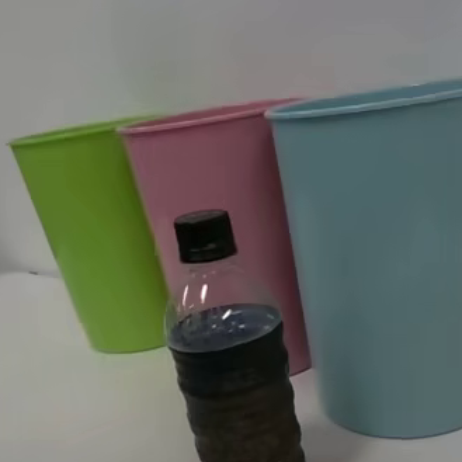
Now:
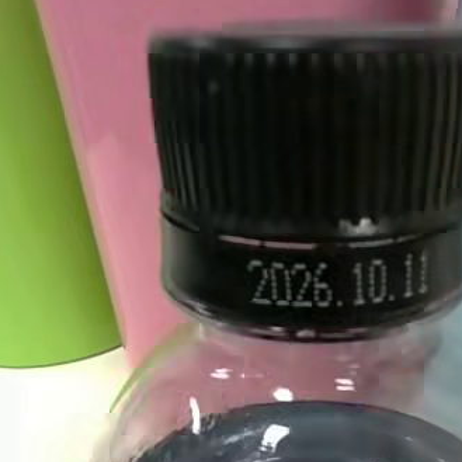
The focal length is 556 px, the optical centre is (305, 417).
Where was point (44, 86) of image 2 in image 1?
[139, 205]
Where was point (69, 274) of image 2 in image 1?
[154, 297]
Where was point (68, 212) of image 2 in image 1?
[152, 265]
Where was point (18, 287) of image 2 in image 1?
[128, 306]
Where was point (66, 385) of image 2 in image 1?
[153, 358]
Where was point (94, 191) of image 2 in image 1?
[160, 252]
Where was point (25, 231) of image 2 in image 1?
[131, 276]
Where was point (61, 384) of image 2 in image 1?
[150, 358]
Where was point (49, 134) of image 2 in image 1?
[142, 227]
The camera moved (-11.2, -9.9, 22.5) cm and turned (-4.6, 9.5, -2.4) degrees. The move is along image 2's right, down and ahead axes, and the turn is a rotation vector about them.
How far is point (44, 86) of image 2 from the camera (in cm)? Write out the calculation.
In image 1: (139, 205)
Lens distortion: too large to triangulate
Depth ≈ 25.5 cm
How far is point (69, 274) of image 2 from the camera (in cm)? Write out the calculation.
In image 1: (154, 297)
Lens distortion: small
Without the rotation = (154, 297) rotated by (4.6, -9.5, 2.4) degrees = (51, 231)
Disparity in y = 231 - 274 = -43 px
Pixels from centre = 231 - 417 = -186 px
Depth = (focal length · move down - pixels from centre · move ahead) / disparity = (556 · (-9.9) - (-186) · 22.5) / (-43) = (-5504.4 - (-4185)) / (-43) = -1319.4 / (-43) = 30.7 cm
